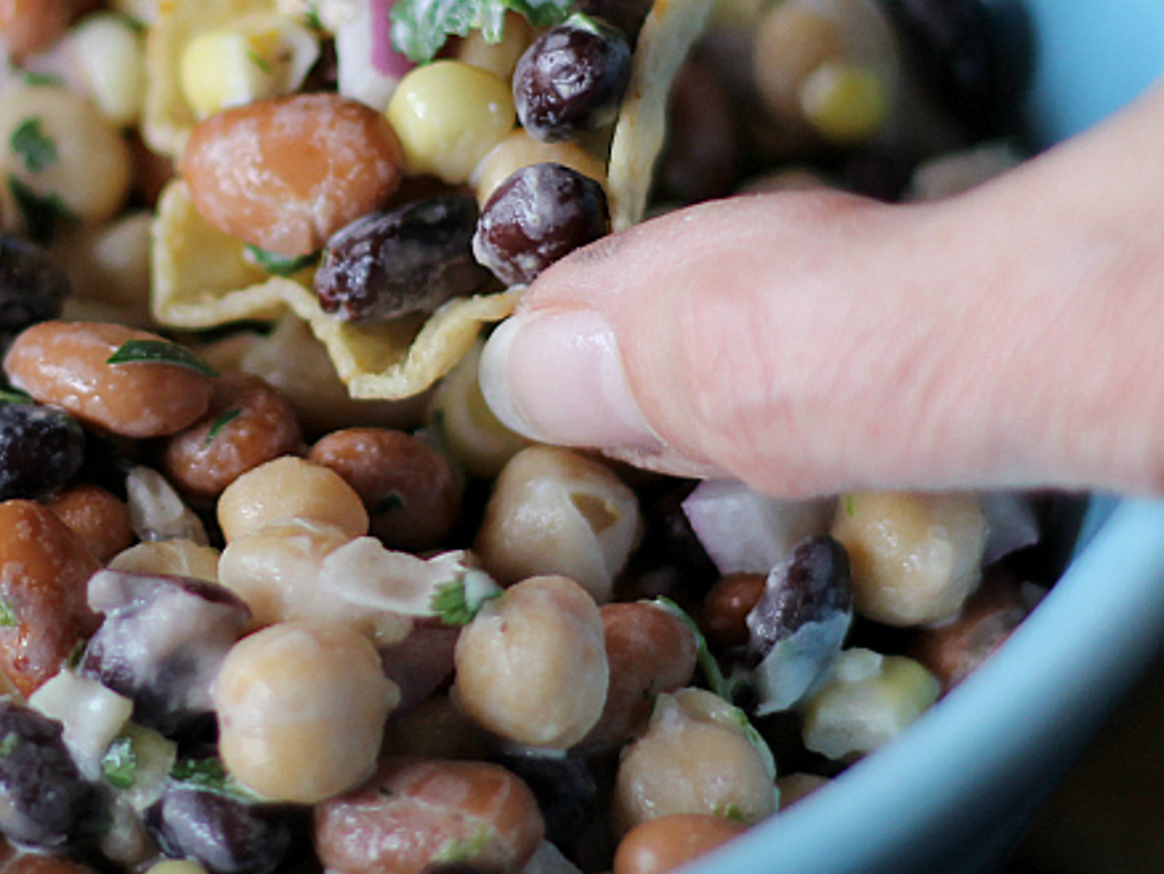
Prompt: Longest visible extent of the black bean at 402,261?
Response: 0.011m.

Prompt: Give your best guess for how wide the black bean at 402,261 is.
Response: 0.007m.

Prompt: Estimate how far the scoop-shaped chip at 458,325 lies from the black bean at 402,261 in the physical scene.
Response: 0.006m.

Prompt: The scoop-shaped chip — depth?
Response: 0.196m.

